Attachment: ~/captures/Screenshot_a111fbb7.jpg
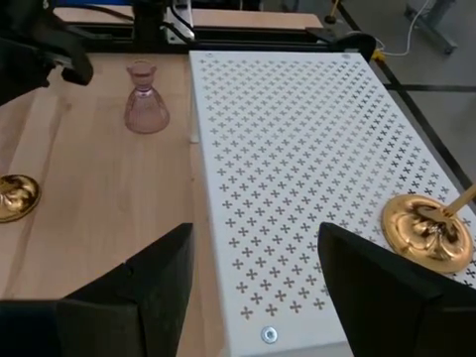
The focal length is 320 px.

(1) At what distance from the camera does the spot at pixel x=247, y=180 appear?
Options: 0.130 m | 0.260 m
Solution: 0.260 m
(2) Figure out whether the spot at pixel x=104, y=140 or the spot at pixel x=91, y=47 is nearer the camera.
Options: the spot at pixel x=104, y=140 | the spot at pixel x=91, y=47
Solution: the spot at pixel x=104, y=140
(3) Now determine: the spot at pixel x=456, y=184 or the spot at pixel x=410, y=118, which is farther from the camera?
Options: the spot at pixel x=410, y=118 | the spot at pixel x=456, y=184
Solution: the spot at pixel x=410, y=118
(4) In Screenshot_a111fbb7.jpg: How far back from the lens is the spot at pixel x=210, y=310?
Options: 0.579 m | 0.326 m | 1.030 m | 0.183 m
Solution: 0.326 m
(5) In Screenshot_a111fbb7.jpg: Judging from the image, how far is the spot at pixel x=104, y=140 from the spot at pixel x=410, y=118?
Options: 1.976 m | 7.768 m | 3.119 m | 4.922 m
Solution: 1.976 m
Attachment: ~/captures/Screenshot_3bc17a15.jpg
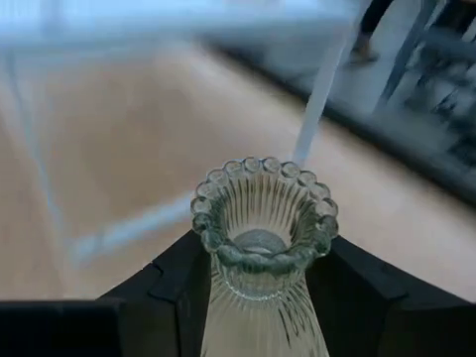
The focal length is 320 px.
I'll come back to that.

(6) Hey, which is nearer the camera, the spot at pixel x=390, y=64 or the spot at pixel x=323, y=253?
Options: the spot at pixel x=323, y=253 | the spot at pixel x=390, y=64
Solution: the spot at pixel x=323, y=253
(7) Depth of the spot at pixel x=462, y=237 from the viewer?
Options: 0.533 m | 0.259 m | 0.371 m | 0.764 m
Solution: 0.259 m
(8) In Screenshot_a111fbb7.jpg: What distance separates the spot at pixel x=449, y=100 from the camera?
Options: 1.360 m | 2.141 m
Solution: 2.141 m
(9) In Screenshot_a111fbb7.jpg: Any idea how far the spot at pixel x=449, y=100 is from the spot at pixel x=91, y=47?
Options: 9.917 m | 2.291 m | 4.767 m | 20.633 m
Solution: 2.291 m
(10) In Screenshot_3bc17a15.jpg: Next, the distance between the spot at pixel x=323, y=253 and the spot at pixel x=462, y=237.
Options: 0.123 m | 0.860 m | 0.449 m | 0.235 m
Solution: 0.235 m
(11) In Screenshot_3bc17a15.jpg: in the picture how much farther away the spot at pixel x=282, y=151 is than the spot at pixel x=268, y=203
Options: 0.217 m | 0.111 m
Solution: 0.217 m
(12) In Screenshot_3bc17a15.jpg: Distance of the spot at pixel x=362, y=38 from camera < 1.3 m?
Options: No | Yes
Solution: No
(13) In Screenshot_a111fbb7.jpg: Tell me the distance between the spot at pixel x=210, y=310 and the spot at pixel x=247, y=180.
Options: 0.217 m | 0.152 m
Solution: 0.152 m
